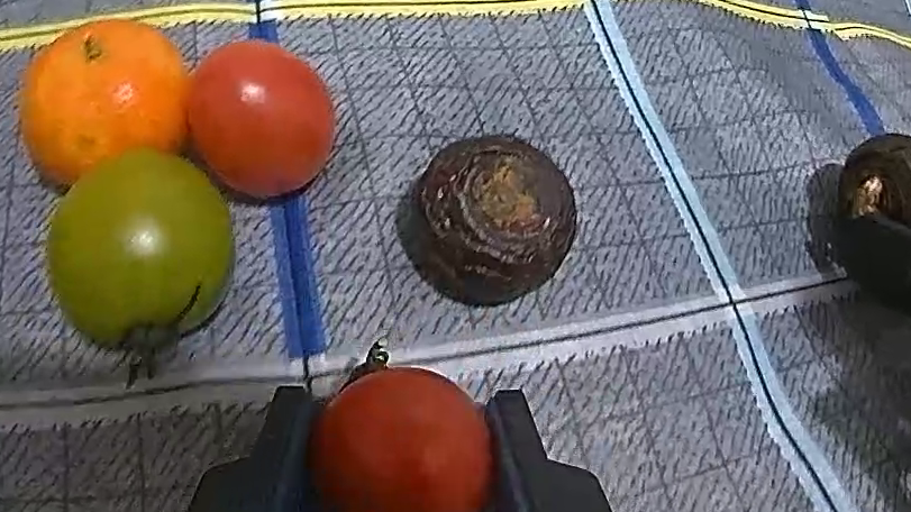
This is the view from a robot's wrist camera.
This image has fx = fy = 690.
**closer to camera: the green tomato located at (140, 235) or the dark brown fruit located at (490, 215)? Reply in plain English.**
Checking the green tomato located at (140, 235) against the dark brown fruit located at (490, 215), the one with less depth is the green tomato.

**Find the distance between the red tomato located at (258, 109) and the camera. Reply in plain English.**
The red tomato located at (258, 109) appears at a camera distance of 13.5 centimeters.

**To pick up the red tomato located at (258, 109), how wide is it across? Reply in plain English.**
The estimated width of the red tomato located at (258, 109) is 3.0 centimeters.

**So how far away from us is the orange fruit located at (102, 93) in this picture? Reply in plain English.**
In camera coordinates, the orange fruit located at (102, 93) has a depth of 13.1 centimeters.

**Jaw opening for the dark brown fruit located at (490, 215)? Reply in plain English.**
The dark brown fruit located at (490, 215) has a width of 3.3 centimeters.

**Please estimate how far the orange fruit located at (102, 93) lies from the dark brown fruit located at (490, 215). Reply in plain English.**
The actual distance between the orange fruit located at (102, 93) and the dark brown fruit located at (490, 215) is close to 8.3 centimeters.

